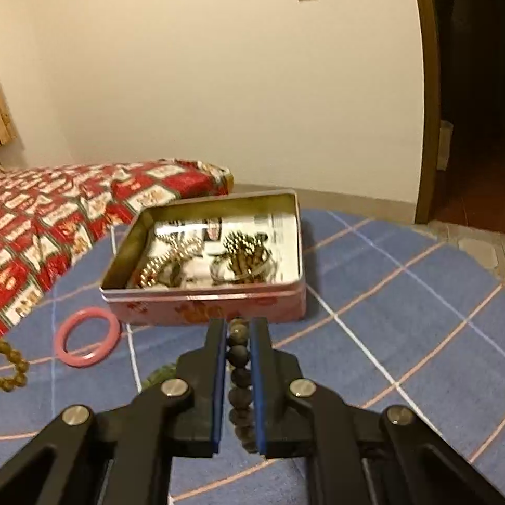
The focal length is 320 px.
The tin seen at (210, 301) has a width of 8.2 inches.
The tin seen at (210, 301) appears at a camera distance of 10.8 inches.
